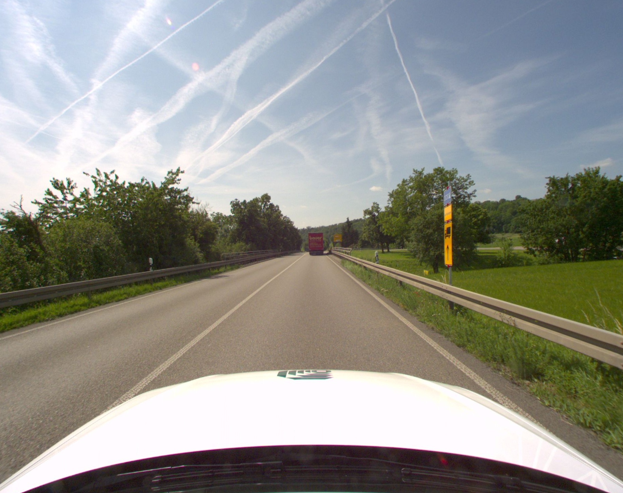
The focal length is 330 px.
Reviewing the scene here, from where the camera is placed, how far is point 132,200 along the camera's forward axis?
1679 centimetres

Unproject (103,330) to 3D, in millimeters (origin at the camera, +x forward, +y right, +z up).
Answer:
(6258, -4063, -1618)

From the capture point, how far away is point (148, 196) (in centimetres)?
1854

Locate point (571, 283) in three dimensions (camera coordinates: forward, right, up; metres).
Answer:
(20.02, 15.23, -2.14)

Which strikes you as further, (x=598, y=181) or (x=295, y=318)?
(x=598, y=181)

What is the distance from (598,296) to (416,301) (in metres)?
12.6

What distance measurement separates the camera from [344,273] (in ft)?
60.0

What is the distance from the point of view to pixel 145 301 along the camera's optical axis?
10.1 metres

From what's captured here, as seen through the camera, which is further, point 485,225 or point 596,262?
point 485,225

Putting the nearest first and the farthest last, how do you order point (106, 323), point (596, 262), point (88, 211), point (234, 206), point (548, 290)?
point (106, 323) → point (548, 290) → point (88, 211) → point (596, 262) → point (234, 206)

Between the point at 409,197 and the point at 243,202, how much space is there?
101 ft

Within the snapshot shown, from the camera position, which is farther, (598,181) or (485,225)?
(485,225)

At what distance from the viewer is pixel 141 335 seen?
5.85 m

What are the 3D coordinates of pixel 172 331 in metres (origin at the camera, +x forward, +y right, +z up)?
(6.05, -2.61, -1.56)

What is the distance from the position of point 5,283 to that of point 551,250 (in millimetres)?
44650

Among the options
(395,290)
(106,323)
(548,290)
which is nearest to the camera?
(106,323)

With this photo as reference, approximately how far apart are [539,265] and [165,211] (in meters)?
31.0

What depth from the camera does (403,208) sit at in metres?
59.6

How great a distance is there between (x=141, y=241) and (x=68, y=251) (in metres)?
5.69

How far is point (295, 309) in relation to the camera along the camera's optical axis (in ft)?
26.4

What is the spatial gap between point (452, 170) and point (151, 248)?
5669cm

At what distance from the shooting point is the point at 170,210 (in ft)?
66.4

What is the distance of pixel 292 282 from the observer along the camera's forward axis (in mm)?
14237
